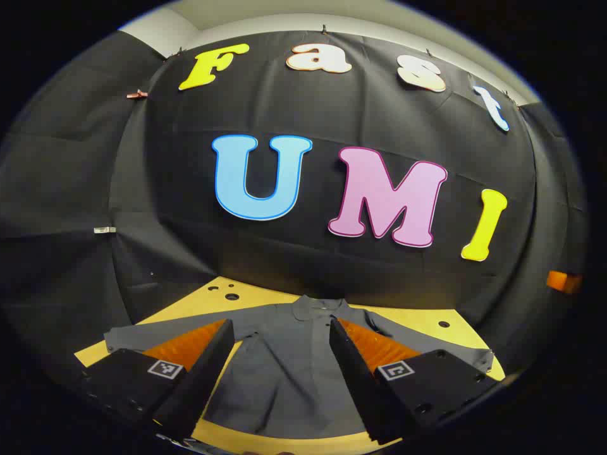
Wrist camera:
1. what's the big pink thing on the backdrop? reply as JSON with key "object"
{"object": "letter M"}
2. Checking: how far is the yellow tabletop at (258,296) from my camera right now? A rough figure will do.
68 cm
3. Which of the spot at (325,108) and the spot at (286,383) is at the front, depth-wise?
the spot at (286,383)
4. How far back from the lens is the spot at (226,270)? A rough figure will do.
79 cm
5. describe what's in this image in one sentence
A wide-angle view past two black and orange gripper fingers shows a dark grey long-sleeved garment spread on a yellow table, with colorful letters on a black cloth backdrop behind it.
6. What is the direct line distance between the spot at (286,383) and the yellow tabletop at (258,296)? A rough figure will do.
41 cm
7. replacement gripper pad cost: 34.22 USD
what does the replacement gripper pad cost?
34.22 USD
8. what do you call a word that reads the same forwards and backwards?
It's called a palindrome.
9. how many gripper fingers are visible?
two
